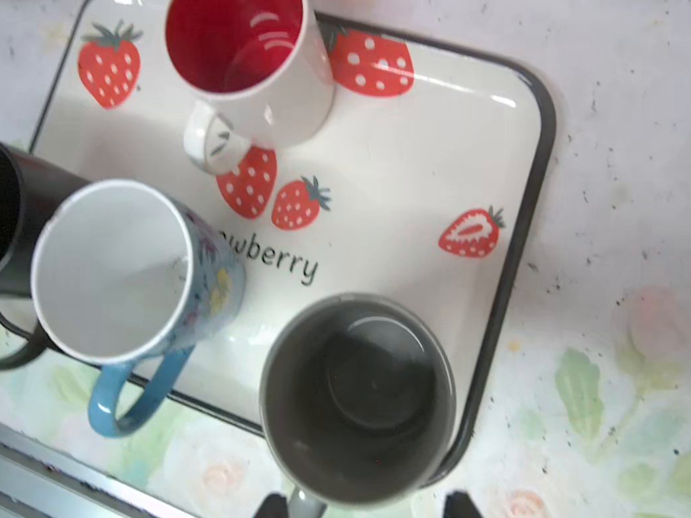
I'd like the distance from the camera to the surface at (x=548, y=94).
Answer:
11 inches
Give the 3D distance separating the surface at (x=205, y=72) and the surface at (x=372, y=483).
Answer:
10 inches
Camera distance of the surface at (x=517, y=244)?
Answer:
11 inches
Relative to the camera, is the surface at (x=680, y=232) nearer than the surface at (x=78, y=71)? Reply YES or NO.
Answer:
YES
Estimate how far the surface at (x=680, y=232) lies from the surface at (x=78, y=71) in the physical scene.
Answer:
17 inches
